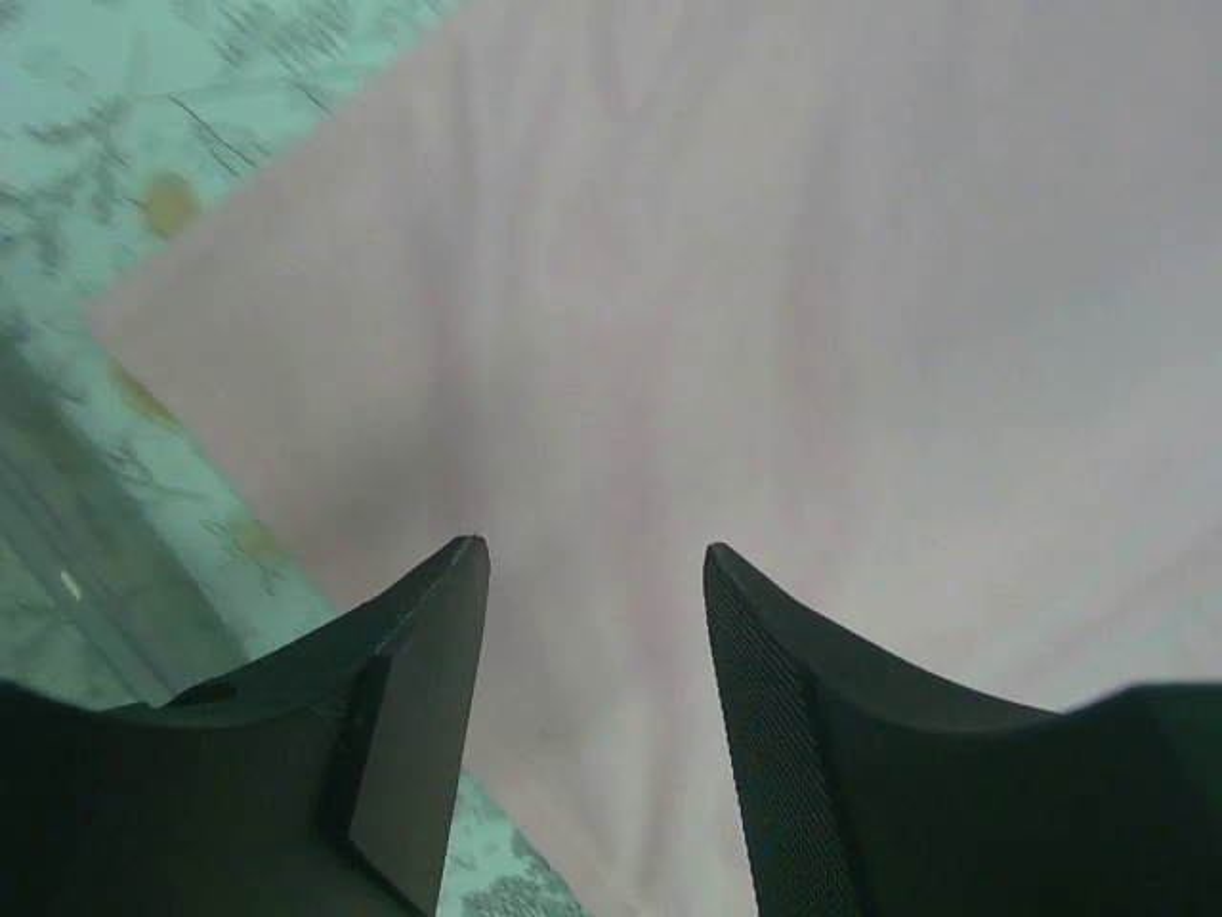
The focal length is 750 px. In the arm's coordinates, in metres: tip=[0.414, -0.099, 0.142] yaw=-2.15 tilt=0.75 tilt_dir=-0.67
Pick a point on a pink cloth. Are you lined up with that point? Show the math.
Pink cloth: at (837, 287)
Going straight down, the gripper lands at: (565, 468)
Offset right in the picture ≈ 0.099 m
Offset up in the picture ≈ 0.066 m
Picture right, in the arm's axes = (cos(yaw), sin(yaw)) = (cos(-2.15), sin(-2.15)) = (-0.547, -0.837)
Picture up, in the arm's axes = (-sin(yaw), cos(yaw)) = (0.837, -0.547)
Move = offset right * picture right + offset up * picture up = 0.099 * (-0.547, -0.837) + 0.066 * (0.837, -0.547) = (0.001, -0.119) m
Goal = tip + move = (0.414, -0.099) + (0.001, -0.119) = (0.415, -0.218) m
Distance to move = sqrt(0.001^2 + (-0.119)^2) = 0.119 m
Lined up (within 0.02 m)? 0.119 >= 0.02, so no
